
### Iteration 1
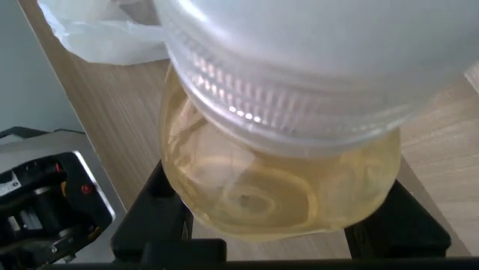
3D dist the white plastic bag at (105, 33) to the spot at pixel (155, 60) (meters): 0.095

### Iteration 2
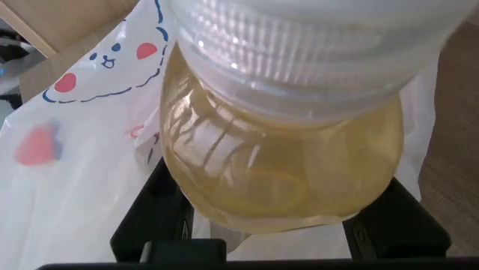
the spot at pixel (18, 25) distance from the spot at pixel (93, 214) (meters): 0.379
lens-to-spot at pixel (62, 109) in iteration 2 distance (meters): 0.124
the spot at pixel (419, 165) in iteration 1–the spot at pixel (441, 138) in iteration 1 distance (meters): 0.072

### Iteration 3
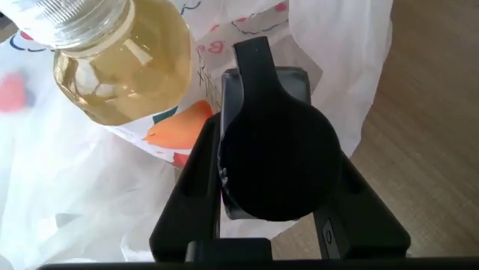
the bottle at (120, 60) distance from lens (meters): 0.090
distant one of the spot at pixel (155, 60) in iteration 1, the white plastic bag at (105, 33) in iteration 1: spot at pixel (155, 60) in iteration 1
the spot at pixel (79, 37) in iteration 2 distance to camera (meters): 0.405
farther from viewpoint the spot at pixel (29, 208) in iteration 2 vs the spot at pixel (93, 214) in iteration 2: spot at pixel (93, 214) in iteration 2
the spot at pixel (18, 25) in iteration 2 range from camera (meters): 0.362
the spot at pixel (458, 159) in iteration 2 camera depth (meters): 0.193
